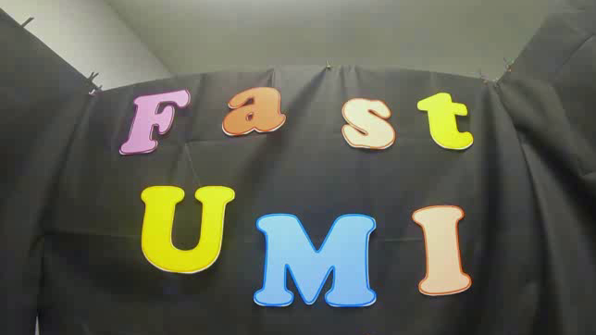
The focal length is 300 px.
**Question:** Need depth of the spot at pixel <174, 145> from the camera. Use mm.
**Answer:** Around 982 millimetres.

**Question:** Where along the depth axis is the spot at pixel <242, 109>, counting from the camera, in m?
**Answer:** Around 1.070 metres.

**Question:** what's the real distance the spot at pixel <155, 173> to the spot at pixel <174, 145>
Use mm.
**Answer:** Around 131 millimetres.

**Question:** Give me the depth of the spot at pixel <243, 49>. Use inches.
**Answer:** Around 98.6 inches.

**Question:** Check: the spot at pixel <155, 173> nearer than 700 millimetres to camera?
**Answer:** No.

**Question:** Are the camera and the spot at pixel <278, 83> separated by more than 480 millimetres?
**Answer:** Yes.

